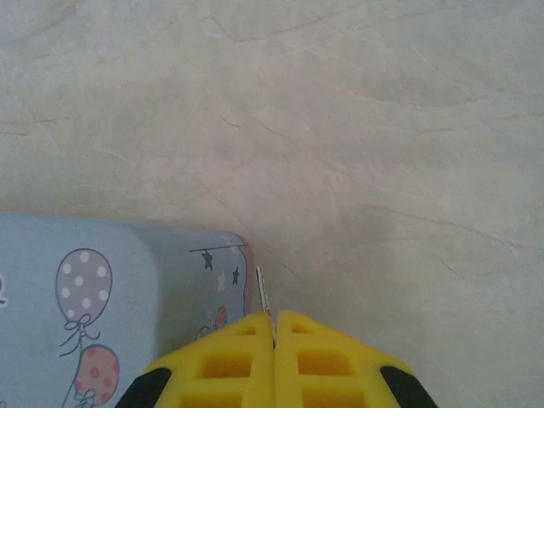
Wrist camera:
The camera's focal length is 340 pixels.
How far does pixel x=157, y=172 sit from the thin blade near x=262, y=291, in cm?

about 7.5 cm

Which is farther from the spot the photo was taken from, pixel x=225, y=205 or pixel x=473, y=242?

pixel x=225, y=205

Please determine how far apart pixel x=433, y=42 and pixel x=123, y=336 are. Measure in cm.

about 14.8 cm

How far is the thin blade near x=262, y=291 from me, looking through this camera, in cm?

about 13.9 cm

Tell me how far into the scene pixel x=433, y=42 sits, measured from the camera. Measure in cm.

about 13.2 cm

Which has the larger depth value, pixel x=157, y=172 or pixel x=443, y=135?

pixel x=157, y=172

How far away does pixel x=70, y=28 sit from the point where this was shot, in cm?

about 17.8 cm

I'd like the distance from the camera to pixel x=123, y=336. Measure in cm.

about 7.2 cm

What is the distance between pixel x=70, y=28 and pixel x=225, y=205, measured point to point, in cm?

about 13.2 cm

